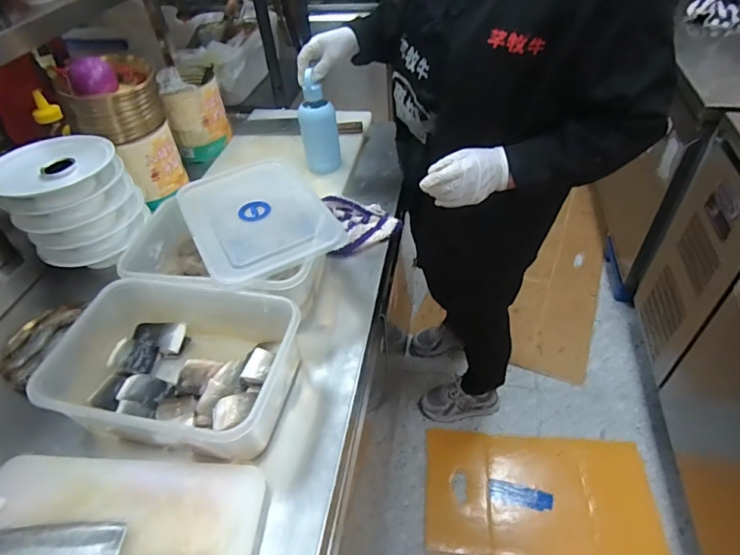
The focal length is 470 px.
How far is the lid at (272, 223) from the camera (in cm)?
78.3
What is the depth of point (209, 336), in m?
0.590
